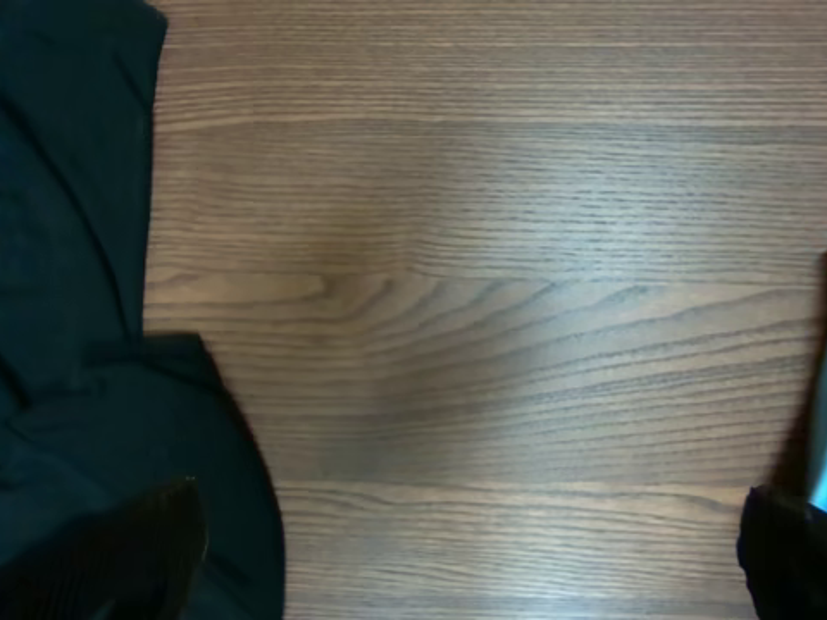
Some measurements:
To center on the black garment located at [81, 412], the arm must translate left.
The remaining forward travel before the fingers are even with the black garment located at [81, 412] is 18.7 centimeters.
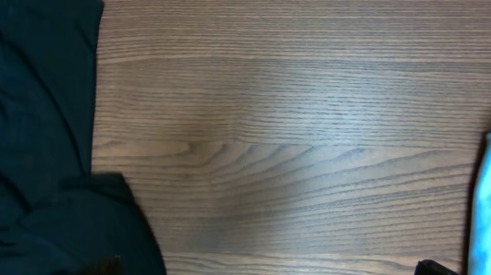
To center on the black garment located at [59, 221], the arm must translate left.
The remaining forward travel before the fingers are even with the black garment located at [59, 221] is 18.7 centimeters.
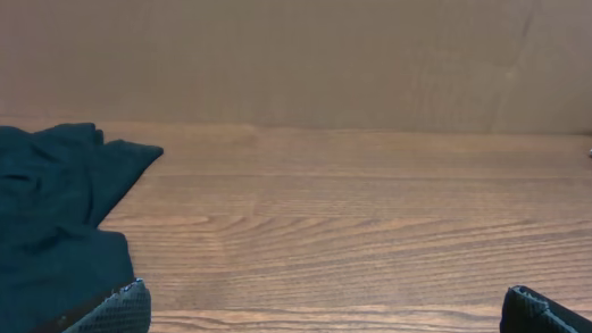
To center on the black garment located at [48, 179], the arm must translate left.
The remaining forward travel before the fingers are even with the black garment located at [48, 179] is 28.7 centimeters.
